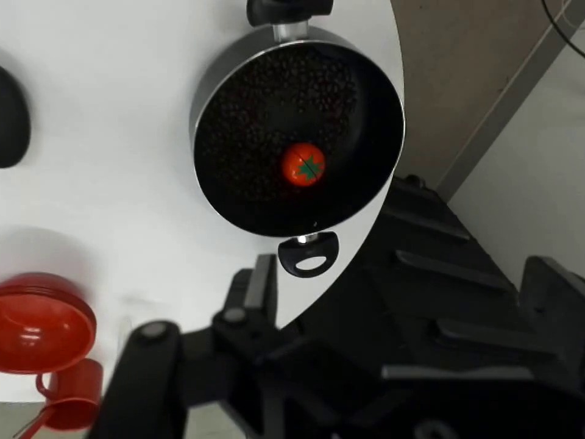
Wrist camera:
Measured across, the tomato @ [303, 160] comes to 5.8 cm.
